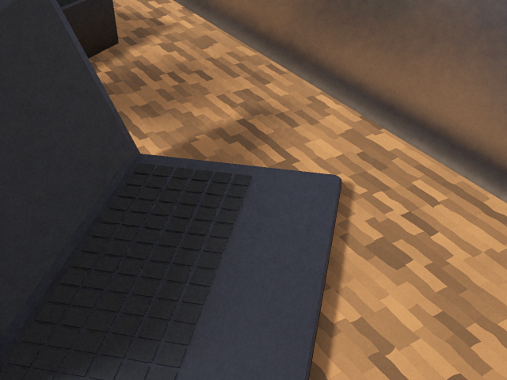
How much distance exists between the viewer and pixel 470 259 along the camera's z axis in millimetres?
505

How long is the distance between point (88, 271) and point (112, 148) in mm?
139

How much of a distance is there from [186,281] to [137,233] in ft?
0.238

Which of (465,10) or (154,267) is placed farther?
(465,10)

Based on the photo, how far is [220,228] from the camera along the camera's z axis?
0.519m

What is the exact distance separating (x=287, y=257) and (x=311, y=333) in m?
0.079

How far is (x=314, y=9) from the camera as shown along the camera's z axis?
29.95 inches

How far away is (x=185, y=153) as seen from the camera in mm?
639

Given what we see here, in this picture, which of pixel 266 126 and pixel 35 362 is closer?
pixel 35 362

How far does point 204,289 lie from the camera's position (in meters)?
0.461

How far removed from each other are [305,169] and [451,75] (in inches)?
6.67

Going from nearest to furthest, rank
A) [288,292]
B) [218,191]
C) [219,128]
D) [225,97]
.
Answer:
[288,292], [218,191], [219,128], [225,97]

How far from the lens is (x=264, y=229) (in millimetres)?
519

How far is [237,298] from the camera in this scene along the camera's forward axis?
455 mm

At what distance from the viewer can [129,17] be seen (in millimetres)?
962

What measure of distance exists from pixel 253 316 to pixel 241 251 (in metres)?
0.070

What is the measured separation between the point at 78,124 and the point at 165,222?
0.373 ft

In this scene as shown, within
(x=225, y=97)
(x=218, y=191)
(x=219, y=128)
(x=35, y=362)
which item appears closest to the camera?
(x=35, y=362)

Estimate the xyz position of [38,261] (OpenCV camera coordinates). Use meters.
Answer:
(-0.158, 0.053, 0.460)

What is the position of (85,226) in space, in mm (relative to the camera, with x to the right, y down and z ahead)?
(-140, 30, 519)

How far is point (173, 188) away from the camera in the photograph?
0.566 meters

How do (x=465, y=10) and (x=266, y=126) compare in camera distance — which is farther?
(x=266, y=126)

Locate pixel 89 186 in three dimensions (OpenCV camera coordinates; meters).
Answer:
(-0.140, -0.003, 0.534)
